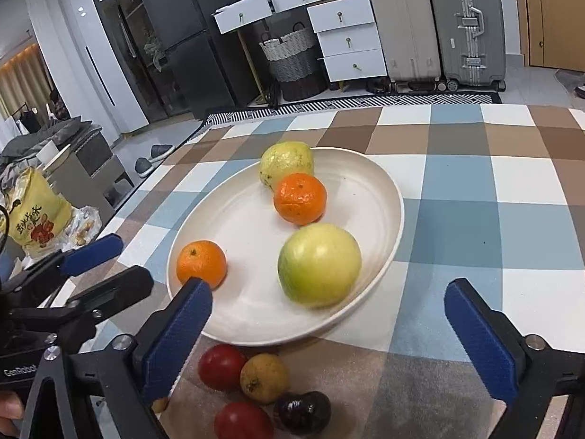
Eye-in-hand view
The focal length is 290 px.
Would the large green-yellow fruit seen at 318,265 make it through a 8.2 cm-wide passage? Write 1 for yes and 0 for no.
1
What's the straight distance from the orange seen at 200,264 over to the yellow-green fruit seen at 286,163? Use cm. Leave out the unit.
12.1
Depth check: which is nearer the camera, the yellow-green fruit seen at 286,163 or the large green-yellow fruit seen at 318,265?
large green-yellow fruit
Which is nearer to the camera, would you say: the cream plate or the orange?
orange
